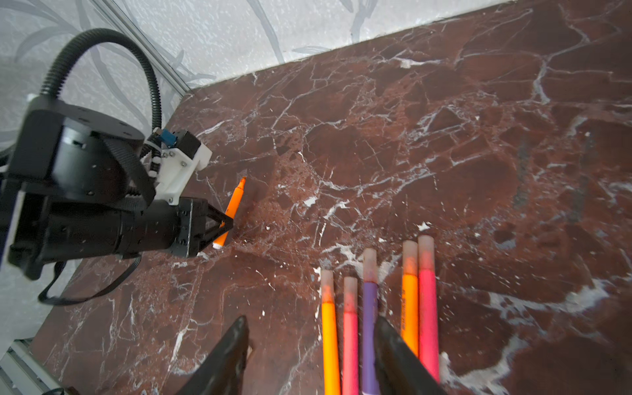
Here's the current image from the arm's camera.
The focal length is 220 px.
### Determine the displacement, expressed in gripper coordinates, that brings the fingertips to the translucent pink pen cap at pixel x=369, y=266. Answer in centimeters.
7.3 cm right, 9.1 cm down, 13.2 cm forward.

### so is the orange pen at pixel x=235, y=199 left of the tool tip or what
Yes.

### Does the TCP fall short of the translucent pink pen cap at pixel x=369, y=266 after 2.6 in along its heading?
Yes.

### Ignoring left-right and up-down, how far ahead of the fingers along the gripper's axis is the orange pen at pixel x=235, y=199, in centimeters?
27.8 cm.

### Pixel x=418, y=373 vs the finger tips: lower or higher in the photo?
Lower.

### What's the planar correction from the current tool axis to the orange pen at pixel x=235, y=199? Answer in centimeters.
11.9 cm left, 8.3 cm down.

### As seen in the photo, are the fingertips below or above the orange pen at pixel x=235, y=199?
Below.

